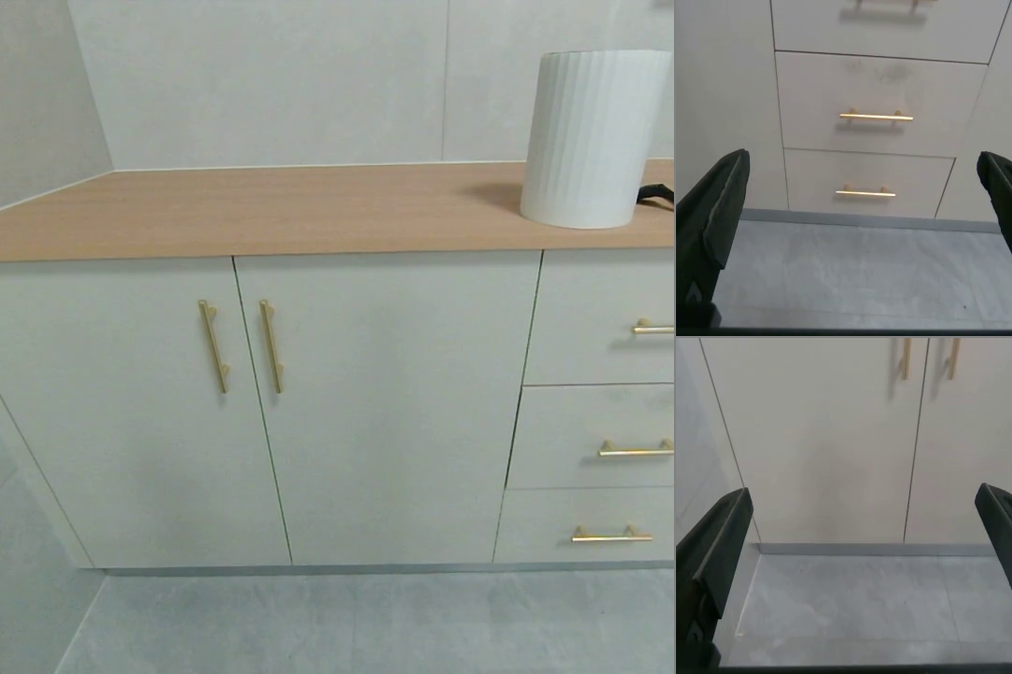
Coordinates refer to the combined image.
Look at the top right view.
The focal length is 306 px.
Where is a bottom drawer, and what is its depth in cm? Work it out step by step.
Position in the image: (867, 173)
Opposite edges: (788, 179), (944, 188)
Size in the image = √((944 − 788)² + (188 − 179)²) = 156 px
Real size ≈ 40.5 cm
Distance = focal length × real size / size in the image = 306 × 40.5 / 156 = 79.4 cm
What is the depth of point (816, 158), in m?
0.73
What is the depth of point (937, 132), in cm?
68.0
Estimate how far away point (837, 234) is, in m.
0.86
